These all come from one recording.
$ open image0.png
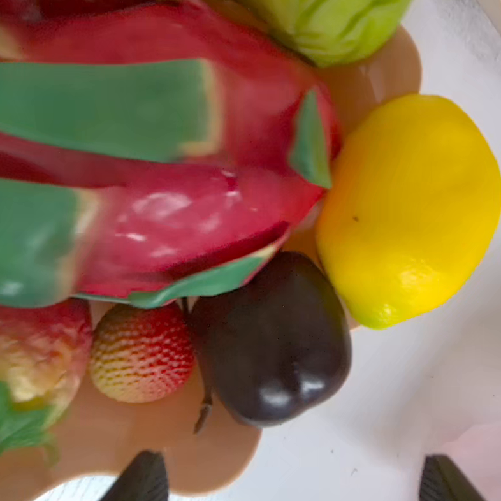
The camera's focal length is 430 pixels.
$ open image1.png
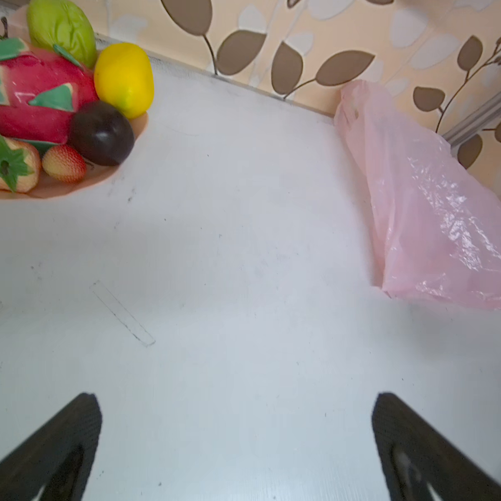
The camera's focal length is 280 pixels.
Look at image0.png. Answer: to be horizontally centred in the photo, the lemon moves left.
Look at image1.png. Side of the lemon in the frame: left.
